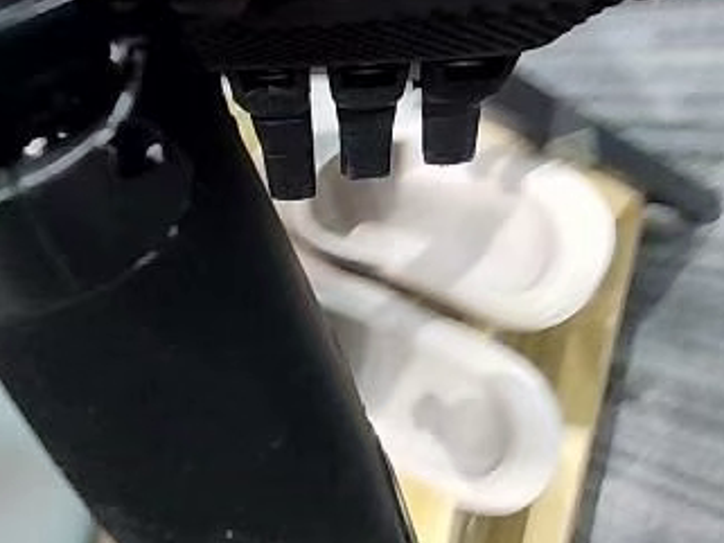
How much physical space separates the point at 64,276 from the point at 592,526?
65.0 cm

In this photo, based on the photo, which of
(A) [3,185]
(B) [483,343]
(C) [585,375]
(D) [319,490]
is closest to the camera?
(A) [3,185]

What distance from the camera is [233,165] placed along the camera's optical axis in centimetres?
6.5

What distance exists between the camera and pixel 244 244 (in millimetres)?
66

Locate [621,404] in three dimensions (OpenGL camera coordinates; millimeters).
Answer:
(219, -113, -622)

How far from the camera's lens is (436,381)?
1.158ft

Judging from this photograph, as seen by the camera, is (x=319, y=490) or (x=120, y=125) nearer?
(x=120, y=125)

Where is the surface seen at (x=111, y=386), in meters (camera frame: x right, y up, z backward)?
(-0.024, -0.011, -0.064)

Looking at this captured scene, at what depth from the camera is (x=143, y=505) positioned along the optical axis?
0.073 metres

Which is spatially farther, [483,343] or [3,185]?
[483,343]

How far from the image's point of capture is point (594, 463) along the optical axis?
2.078 feet

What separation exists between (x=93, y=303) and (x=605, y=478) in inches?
25.03

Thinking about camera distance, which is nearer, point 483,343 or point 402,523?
point 402,523

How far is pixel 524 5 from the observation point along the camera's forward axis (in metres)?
0.062

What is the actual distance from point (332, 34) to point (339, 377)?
39mm

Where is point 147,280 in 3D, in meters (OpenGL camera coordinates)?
(-0.020, -0.001, -0.060)

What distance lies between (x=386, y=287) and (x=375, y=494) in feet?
0.951

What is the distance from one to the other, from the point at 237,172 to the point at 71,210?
0.055ft

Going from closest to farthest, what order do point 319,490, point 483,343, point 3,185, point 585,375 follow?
point 3,185
point 319,490
point 483,343
point 585,375

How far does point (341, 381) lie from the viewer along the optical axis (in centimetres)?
8.1

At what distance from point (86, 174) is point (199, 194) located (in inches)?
0.42

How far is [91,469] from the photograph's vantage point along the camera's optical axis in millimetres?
69

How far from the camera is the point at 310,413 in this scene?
0.249 feet
